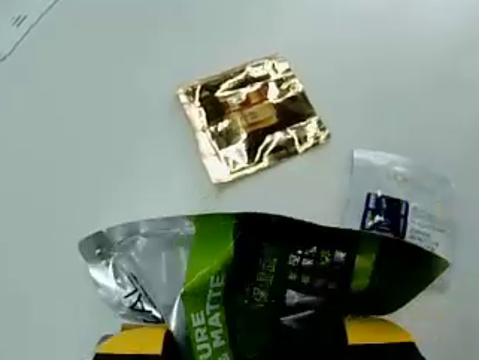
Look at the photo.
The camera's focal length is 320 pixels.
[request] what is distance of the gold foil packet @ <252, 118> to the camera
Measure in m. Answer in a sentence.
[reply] The gold foil packet @ <252, 118> has a depth from the camera of 0.160 m.
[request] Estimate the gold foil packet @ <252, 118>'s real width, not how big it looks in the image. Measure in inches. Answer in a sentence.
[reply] Measured across, the gold foil packet @ <252, 118> comes to 2.5 in.
